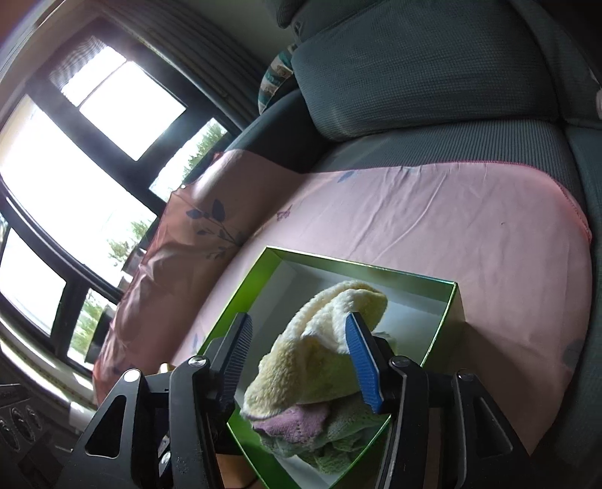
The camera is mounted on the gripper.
Input: Tell me which of the cream fleece cloth near (312, 361) and the spot at pixel (249, 150) sits nearer to the lens.
Output: the cream fleece cloth near (312, 361)
Input: Can you estimate how far the spot at pixel (316, 147) is from the cream fleece cloth near (312, 361)? No need to be exact.
Output: 26 inches
Input: Determine whether the spot at pixel (361, 116) is positioned at a distance of less than 8 inches from the camera. Answer yes or no.
Output: no
Input: The spot at pixel (110, 188) is it farther from camera than the spot at pixel (453, 327)? Answer yes or no.
Output: yes
